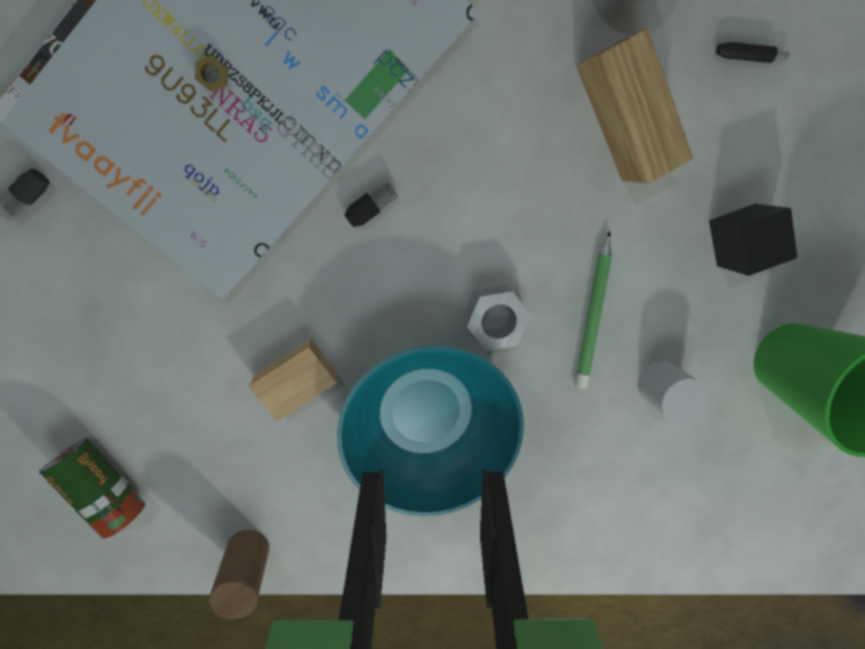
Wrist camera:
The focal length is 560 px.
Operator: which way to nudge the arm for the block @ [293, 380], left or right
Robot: Left for the block @ [293, 380].
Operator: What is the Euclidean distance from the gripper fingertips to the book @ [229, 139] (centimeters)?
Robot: About 27.7 cm from the book @ [229, 139].
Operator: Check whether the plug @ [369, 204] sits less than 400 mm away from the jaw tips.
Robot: Yes
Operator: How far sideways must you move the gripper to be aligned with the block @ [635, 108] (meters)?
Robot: Estimate: 0.120 m right.
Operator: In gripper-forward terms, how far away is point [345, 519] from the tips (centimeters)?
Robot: I'd say 21.2 cm.
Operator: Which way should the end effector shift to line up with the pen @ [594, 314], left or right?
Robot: Confirmed: right.
